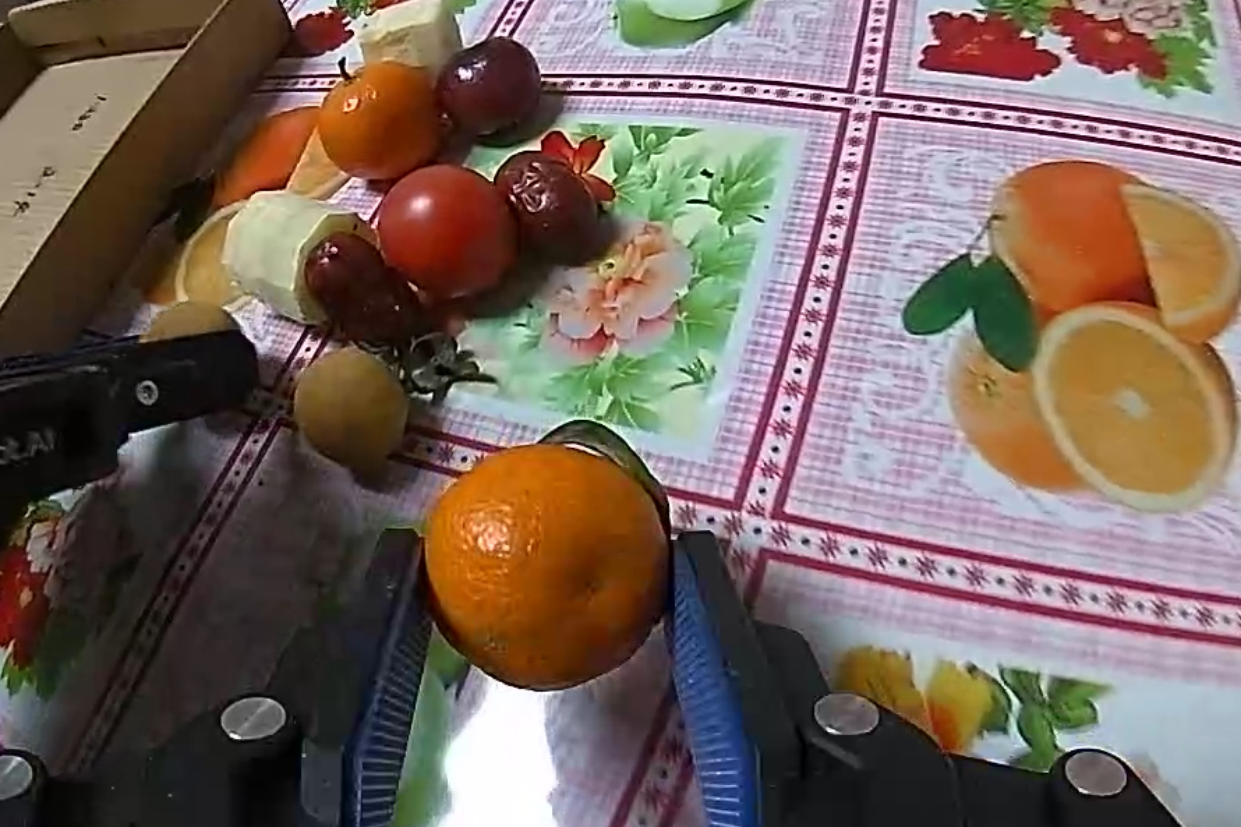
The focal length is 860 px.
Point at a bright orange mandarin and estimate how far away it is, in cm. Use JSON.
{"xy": [544, 568], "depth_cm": 10.5}
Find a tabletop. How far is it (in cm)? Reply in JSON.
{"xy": [799, 156], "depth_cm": 21.0}
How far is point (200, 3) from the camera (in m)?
0.327
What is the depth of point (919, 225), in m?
0.186
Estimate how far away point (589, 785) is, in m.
0.138
